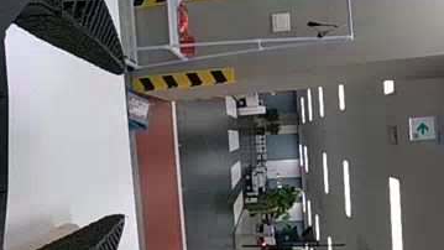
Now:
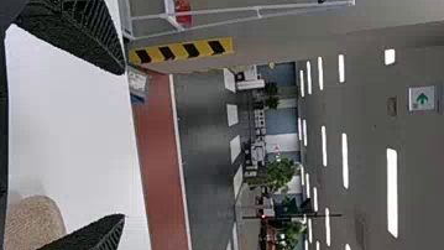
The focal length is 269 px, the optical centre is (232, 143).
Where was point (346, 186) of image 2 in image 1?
[349, 214]
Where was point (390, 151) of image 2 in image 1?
[392, 180]
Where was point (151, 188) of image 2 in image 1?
[149, 215]
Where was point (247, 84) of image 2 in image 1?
[249, 110]
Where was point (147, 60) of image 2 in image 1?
[151, 87]
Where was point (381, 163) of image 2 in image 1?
[383, 192]
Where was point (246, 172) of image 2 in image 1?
[247, 198]
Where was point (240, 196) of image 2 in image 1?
[240, 223]
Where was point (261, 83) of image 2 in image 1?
[262, 109]
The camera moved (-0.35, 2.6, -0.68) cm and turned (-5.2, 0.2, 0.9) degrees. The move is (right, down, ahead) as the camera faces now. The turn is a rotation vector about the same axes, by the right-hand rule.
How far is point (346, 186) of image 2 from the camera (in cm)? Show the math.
Match in image 1: (349, 214)
Lens distortion: small
Without the rotation = (349, 214) rotated by (5.2, -0.2, -0.9) degrees = (347, 187)
Disparity in x = 347 - 346 = 1 px, too small to triangulate
Estimated depth ≈ 599.8 cm
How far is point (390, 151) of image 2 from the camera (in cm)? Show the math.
Match in image 1: (392, 180)
Lens distortion: small
Without the rotation = (392, 180) rotated by (5.2, -0.2, -0.9) degrees = (390, 153)
Disparity in y = 153 - 151 = 2 px, too small to triangulate
Estimated depth ≈ 367.4 cm
